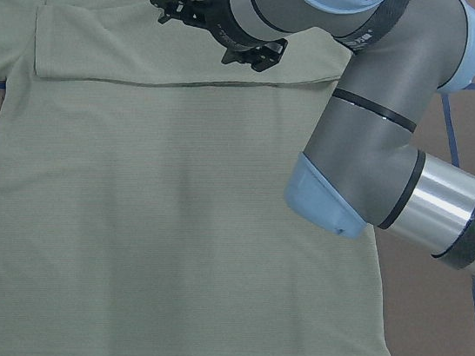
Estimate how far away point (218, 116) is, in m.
0.867
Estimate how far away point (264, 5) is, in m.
0.509
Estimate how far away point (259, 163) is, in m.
0.856
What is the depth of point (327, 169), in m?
0.499
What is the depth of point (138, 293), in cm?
79.0
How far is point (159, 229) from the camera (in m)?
0.811
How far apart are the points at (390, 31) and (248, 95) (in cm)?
42.3
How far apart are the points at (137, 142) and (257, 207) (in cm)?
18.8
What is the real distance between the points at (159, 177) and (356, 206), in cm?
38.1
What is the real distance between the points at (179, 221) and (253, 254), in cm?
10.8
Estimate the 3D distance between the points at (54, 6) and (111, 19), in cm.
9.2
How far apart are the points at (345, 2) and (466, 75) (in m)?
0.140
